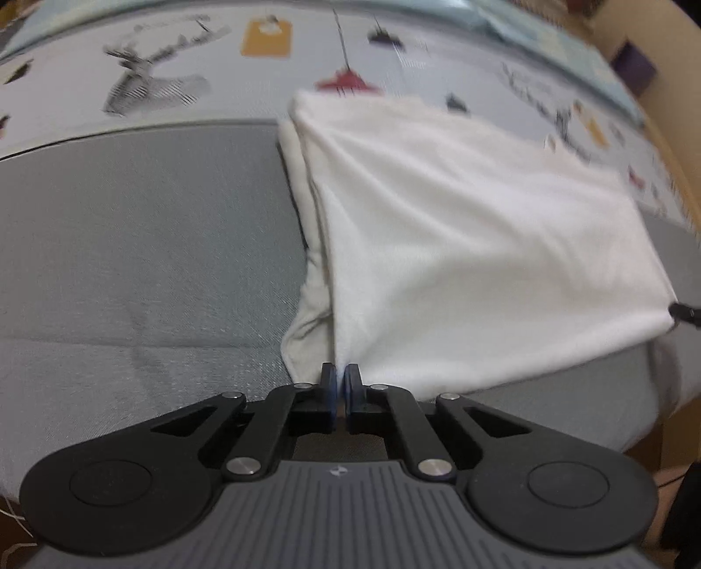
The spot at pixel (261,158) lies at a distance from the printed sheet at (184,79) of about 167mm.
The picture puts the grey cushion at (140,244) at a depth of 211mm.
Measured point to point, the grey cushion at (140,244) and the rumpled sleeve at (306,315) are 139mm apart.
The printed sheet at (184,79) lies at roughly 276mm from the camera.
